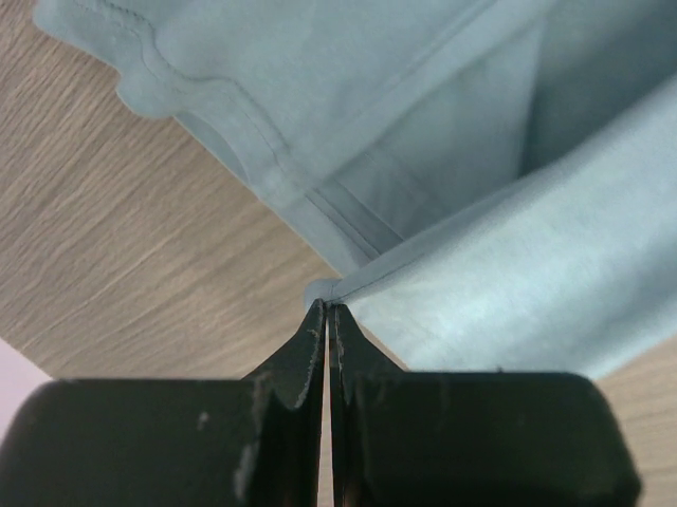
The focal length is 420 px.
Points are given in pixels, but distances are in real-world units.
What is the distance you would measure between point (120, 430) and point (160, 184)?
0.588 ft

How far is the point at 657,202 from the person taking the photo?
0.147 m

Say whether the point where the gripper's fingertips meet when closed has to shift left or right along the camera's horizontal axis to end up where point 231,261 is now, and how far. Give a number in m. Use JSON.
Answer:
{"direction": "left", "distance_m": 0.051}

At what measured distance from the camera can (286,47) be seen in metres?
0.149

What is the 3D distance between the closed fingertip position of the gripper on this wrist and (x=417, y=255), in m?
0.045

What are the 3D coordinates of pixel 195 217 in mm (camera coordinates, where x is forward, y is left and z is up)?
(197, 69, 18)

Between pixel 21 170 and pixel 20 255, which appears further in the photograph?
pixel 20 255

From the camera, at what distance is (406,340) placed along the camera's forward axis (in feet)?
0.642

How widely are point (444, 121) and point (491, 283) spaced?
0.069m

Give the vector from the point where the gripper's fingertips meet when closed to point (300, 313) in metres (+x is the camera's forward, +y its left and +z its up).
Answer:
(0.067, 0.017, -0.012)

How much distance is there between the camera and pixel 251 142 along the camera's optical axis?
0.168m

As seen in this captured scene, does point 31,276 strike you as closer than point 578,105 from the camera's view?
No

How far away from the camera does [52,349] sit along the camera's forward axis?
0.904ft

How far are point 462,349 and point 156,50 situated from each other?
0.178 metres

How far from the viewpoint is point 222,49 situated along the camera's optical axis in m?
0.152

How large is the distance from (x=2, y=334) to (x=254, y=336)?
7.29 inches

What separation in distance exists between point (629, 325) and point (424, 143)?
0.380ft

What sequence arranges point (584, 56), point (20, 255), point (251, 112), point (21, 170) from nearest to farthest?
point (584, 56) → point (251, 112) → point (21, 170) → point (20, 255)

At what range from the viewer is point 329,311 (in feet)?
0.435

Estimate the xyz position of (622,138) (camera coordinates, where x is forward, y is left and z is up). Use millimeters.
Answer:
(139, -96, 40)

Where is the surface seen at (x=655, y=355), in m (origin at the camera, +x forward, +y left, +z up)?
(0.189, -0.146, -0.046)

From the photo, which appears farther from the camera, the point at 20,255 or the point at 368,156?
the point at 20,255

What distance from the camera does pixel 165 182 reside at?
190mm

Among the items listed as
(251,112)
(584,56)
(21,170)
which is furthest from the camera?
(21,170)

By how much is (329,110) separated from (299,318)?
4.28 inches

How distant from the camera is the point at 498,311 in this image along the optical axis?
18.0 centimetres

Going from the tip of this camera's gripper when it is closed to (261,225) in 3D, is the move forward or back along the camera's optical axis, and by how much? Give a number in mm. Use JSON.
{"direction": "forward", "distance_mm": 43}
